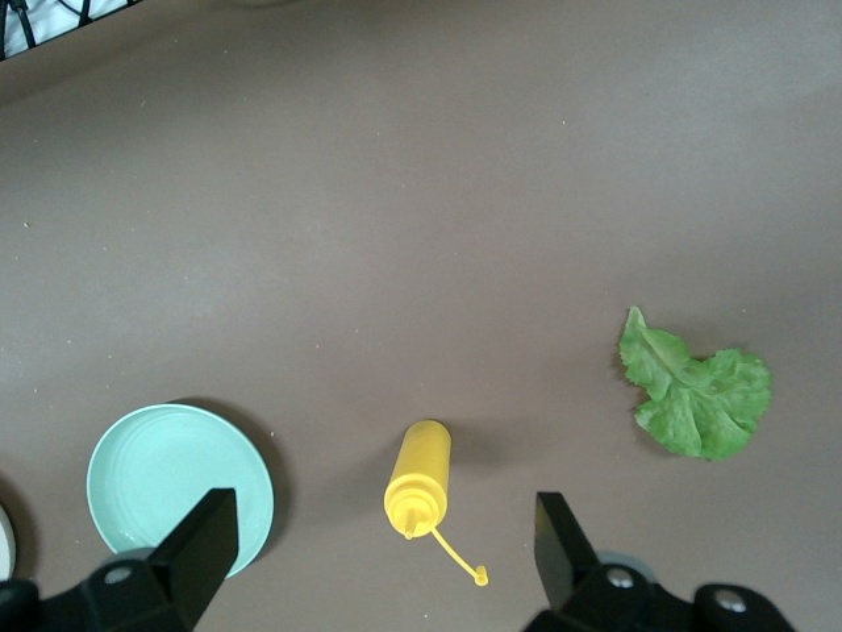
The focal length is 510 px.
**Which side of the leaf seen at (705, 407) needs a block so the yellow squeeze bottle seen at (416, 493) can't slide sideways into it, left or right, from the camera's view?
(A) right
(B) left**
(B)

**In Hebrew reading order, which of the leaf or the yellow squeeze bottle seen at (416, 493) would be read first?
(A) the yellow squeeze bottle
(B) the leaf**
(B)

